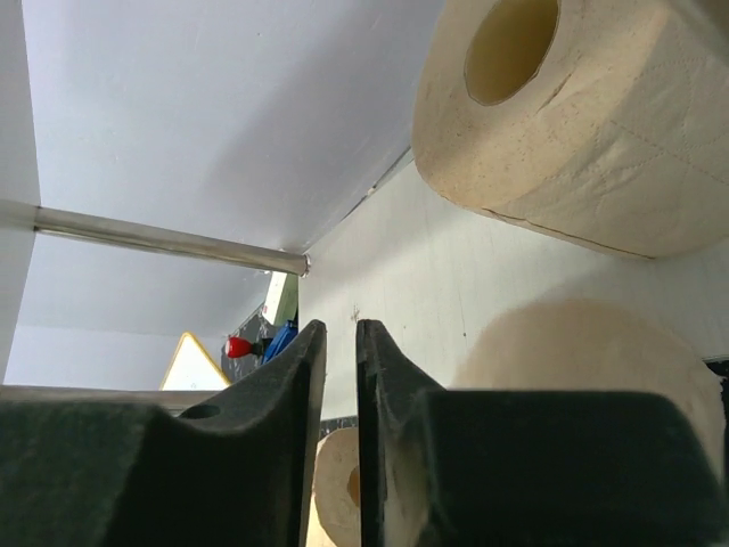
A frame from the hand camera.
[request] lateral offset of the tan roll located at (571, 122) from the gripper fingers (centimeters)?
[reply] 7 to the right
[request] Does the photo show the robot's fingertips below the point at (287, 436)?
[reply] no
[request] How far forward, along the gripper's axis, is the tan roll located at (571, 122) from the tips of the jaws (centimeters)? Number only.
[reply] 3
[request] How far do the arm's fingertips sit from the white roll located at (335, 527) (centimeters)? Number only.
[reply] 27
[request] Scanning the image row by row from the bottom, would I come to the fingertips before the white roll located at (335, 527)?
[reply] no
